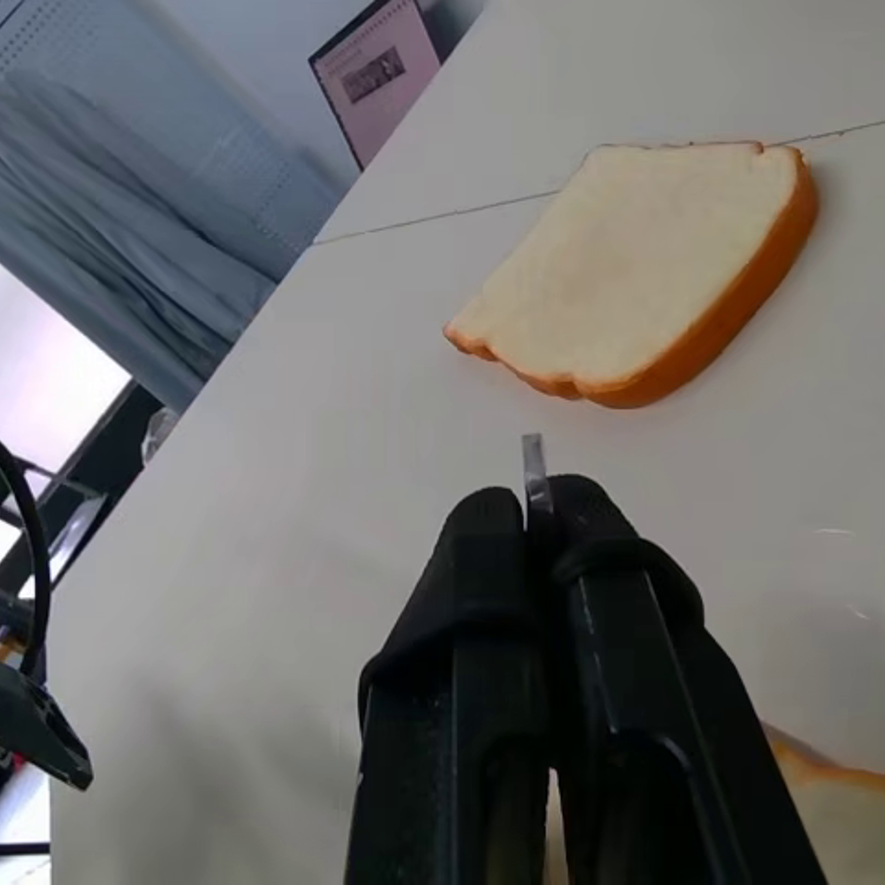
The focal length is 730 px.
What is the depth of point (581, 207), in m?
0.298
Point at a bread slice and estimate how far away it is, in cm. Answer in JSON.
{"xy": [655, 253], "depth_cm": 24.1}
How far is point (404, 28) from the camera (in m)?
0.891
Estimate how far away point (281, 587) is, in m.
0.318
